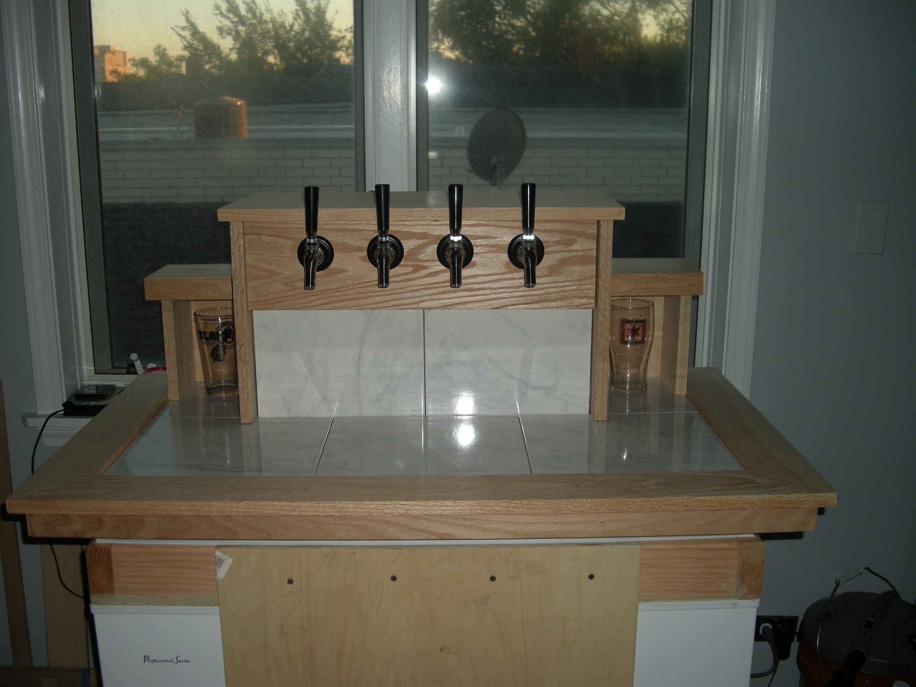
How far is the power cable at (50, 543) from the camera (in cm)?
186.3
